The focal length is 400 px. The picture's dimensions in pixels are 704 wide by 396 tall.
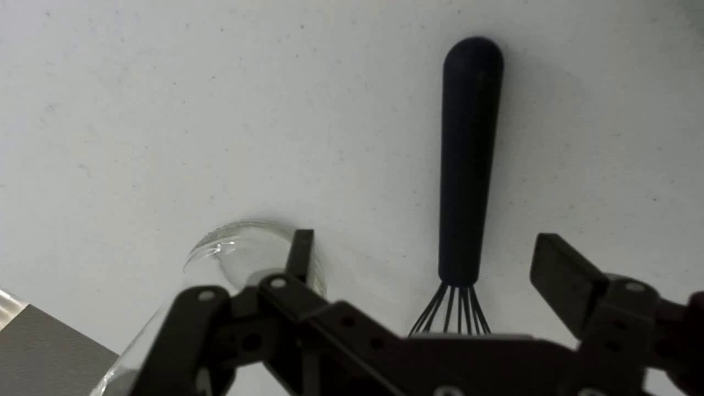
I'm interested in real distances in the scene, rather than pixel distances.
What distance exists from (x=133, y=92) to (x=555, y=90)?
21.0cm

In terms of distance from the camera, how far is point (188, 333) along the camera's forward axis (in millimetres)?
92

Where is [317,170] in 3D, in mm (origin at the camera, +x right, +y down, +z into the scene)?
(-19, -16, 223)

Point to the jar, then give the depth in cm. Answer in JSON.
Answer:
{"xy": [242, 247], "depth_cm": 26.1}

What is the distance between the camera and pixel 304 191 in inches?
9.18

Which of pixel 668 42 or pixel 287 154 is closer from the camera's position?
pixel 668 42

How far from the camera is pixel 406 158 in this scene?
0.685ft

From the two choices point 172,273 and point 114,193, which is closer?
point 114,193

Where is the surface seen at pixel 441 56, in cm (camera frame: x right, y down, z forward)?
(3.9, -6.3, 17.8)

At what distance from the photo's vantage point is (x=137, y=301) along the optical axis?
1.073ft

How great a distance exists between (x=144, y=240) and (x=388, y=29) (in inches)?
8.59

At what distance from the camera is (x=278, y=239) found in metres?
0.252

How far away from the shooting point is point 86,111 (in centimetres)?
23.0

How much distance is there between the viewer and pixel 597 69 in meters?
0.169

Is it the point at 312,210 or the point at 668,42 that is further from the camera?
the point at 312,210

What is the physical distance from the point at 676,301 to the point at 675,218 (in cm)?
6.1

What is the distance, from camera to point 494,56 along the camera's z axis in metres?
0.162

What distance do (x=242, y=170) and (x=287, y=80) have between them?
0.208 feet
